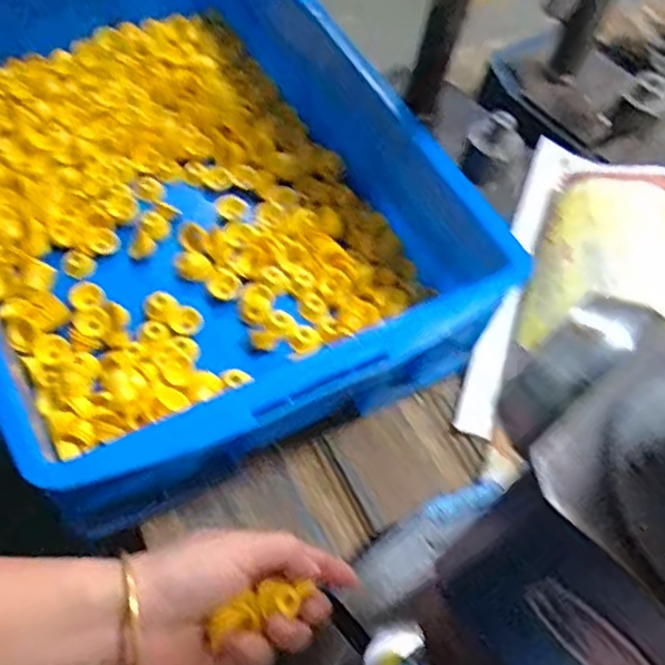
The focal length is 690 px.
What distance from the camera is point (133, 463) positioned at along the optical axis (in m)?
0.378

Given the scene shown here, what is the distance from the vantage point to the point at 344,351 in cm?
43.3

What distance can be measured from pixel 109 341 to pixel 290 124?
289mm

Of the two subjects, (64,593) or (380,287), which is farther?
(380,287)

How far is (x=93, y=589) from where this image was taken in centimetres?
31.1

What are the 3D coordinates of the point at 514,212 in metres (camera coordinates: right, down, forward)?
(0.153, -0.101, 0.612)

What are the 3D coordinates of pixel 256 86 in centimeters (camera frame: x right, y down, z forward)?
(-7.3, -23.3, 68.2)

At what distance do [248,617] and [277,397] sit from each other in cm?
12.3

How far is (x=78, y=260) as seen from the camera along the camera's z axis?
0.558m

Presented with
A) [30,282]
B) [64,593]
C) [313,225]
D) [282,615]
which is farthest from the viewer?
[313,225]

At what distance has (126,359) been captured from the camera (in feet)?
1.702

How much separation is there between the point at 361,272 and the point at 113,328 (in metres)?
0.206

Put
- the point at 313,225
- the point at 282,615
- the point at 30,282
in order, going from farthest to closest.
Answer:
the point at 313,225 > the point at 30,282 > the point at 282,615

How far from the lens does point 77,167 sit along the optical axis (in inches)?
23.80

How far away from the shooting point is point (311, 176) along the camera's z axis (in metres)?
0.633

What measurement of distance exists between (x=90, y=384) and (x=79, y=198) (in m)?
0.176

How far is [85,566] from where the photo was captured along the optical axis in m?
0.318

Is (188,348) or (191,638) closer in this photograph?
(191,638)

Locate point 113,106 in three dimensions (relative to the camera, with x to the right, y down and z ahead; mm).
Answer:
(-204, -208, 653)

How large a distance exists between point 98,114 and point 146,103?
5.3 cm

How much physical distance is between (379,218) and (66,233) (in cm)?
26.6

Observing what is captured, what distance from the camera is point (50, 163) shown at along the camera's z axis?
59.7cm

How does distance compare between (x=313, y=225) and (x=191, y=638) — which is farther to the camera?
(x=313, y=225)
